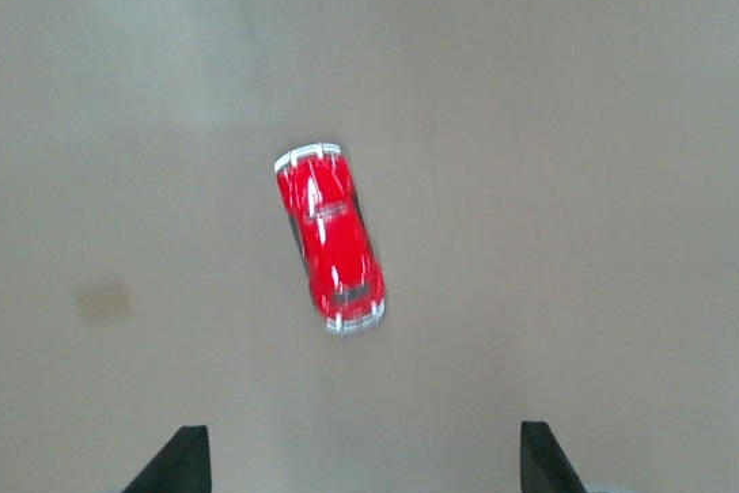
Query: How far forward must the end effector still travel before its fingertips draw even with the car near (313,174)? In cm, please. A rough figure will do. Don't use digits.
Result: Sixteen centimetres.
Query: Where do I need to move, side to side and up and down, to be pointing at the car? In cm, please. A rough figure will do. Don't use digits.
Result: Left: four centimetres, up: nine centimetres.
